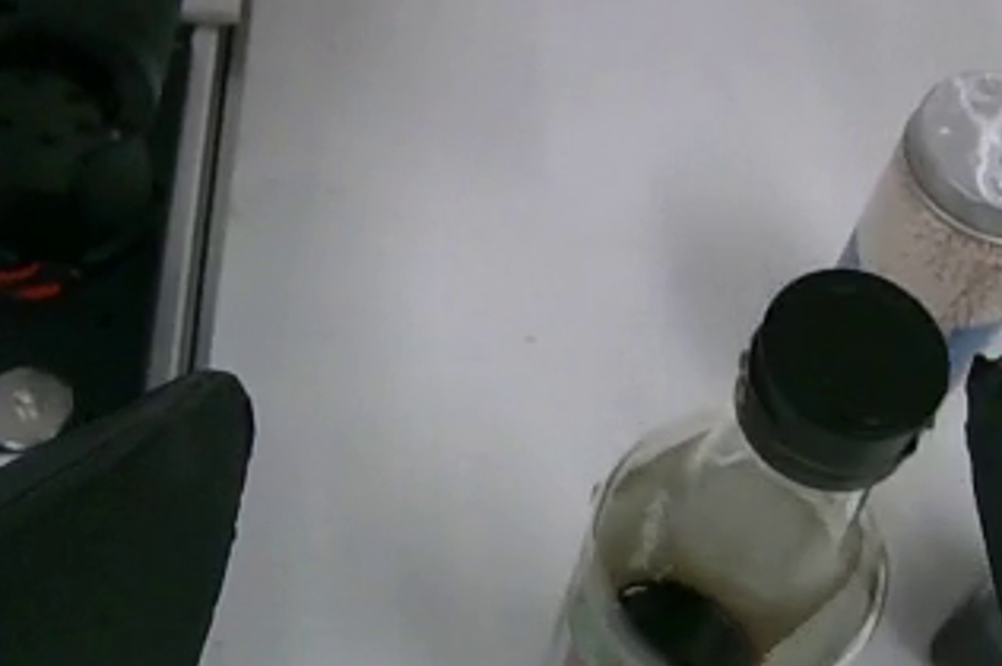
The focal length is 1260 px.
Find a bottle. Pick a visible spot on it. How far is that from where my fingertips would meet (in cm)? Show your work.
Where the fingertips would meet: pixel (605, 393), depth ≈ 14.9 cm
Bottle: pixel (730, 578), depth ≈ 24.5 cm
Forward = object depth - fingertip depth = 24.5 - 14.9 = 9.6 cm
Right of the fingertips ≈ 2.1 cm
Down from the fingertips ≈ 4.9 cm
Straight-line distance = sqrt(forward^2 + right^2 + down^2) = sqrt(9.6^2 + 2.1^2 + 4.9^2) = 11.0 cm
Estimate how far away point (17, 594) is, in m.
0.096
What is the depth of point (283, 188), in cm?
50.0
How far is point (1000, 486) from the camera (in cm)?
13.6
